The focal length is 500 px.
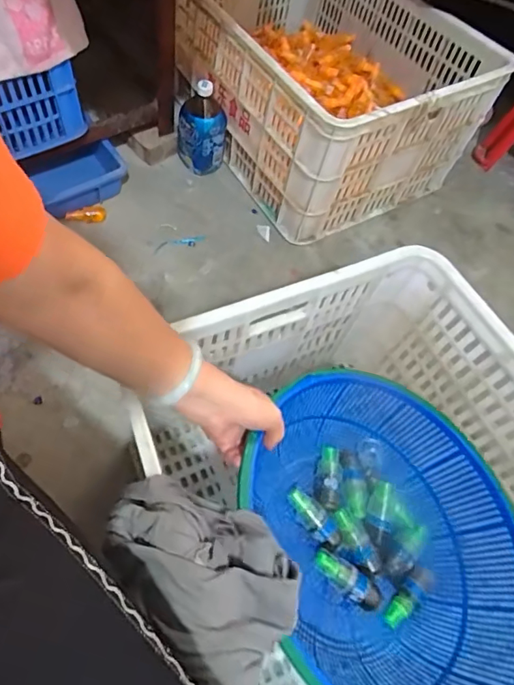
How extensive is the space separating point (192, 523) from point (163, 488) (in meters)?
0.038

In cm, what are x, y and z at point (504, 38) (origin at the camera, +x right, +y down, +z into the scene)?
(45.9, -56.7, 90.3)

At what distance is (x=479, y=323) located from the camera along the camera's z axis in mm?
617

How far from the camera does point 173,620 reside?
1.364 ft

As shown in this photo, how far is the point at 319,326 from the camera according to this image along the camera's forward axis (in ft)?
2.348

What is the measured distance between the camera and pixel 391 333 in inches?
30.69

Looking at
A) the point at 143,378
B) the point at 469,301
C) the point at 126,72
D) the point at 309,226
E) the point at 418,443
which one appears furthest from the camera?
the point at 126,72

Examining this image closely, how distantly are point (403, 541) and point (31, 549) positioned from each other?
1.631ft

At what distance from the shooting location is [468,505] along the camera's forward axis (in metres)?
0.705

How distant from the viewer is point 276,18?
117.6cm

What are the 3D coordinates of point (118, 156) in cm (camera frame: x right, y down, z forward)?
(-28.0, -37.6, 93.4)

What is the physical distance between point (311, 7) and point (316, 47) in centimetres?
19.2

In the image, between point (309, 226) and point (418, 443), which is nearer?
point (418, 443)

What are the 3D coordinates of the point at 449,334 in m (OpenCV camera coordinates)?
(0.235, -0.018, 0.670)

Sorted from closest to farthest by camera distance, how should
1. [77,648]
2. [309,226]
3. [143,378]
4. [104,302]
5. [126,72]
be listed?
[77,648], [104,302], [143,378], [309,226], [126,72]

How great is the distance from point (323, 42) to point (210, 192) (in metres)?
0.434

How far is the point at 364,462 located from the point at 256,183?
22.85 inches

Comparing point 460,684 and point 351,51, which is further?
point 351,51

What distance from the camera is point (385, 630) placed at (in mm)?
668

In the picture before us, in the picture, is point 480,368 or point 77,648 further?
point 480,368

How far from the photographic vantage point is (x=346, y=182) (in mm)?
885

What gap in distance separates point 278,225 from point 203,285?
0.656 feet

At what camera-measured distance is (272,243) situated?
0.998 meters
